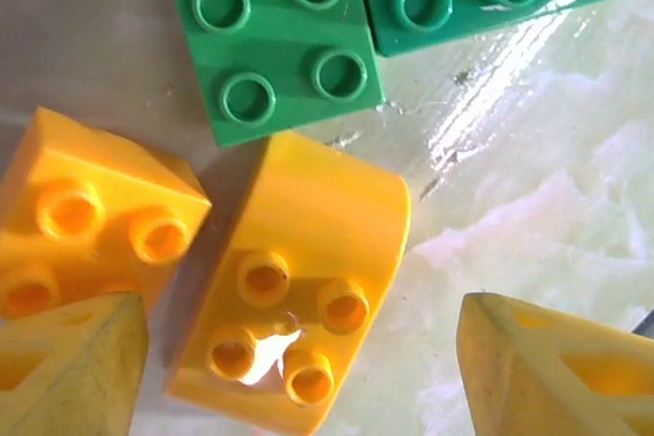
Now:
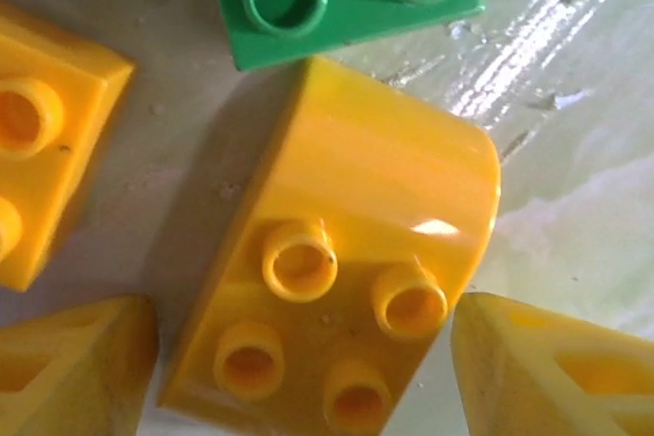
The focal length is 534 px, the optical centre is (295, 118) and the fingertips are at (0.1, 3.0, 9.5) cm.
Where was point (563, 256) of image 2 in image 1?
[474, 272]
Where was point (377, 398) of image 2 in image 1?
[325, 378]
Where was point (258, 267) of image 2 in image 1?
[234, 284]
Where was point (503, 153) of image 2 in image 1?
[420, 195]
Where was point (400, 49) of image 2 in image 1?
[338, 121]
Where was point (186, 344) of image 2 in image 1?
[183, 343]
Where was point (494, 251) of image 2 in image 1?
[417, 269]
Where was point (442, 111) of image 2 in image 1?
[370, 165]
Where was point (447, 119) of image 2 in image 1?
[374, 171]
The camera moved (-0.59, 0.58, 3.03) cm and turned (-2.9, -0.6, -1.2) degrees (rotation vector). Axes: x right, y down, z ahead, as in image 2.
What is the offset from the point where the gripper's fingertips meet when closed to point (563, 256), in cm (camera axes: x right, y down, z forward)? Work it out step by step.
Match in image 1: (474, 272)
Lens distortion: small
Without the rotation = (474, 272) rotated by (2.9, 0.6, 1.2) degrees = (475, 247)
Parallax in x = 475 - 563 = -88 px
Pixels from centre = 475 - 295 = 180 px
Depth = (focal length × move right - pixels from centre × move ahead) / parallax = (534 × (-0.59) - 180 × 3.03) / (-88) = (-315.06 - 545.4) / (-88) = -860.46 / (-88) = 9.8 cm
Right of the camera = (x - centre x) × depth / focal length = (563 - 295) × 9.8 / 534 = 4.9 cm
Down from the camera = (y - centre y) × depth / focal length = (256 - 118) × 9.8 / 534 = 2.5 cm
Offset = (right, down, depth) - fingertips = (4.9, 2.5, 9.8) - (0.1, 3.0, 9.5) = (4.8, -0.5, 0.3) cm
Between the fingers? maybe
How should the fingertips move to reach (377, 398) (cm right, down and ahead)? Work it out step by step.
Match in image 1: (325, 378)
Lens distortion: small
Without the rotation = (325, 378) rotated by (2.9, 0.6, 1.2) degrees = (325, 346)
Parallax in x = 325 - 377 = -52 px
Pixels from centre = 325 - 295 = 30 px
Depth = (focal length × move right - pixels from centre × move ahead) / parallax = (534 × (-0.59) - 30 × 3.03) / (-52) = (-315.06 - 90.9) / (-52) = -405.96 / (-52) = 7.8 cm
Right of the camera = (x - centre x) × depth / focal length = (377 - 295) × 7.8 / 534 = 1.2 cm
Down from the camera = (y - centre y) × depth / focal length = (398 - 118) × 7.8 / 534 = 4.1 cm
Offset = (right, down, depth) - fingertips = (1.2, 4.1, 7.8) - (0.1, 3.0, 9.5) = (1.1, 1.1, -1.7) cm
Between the fingers? yes
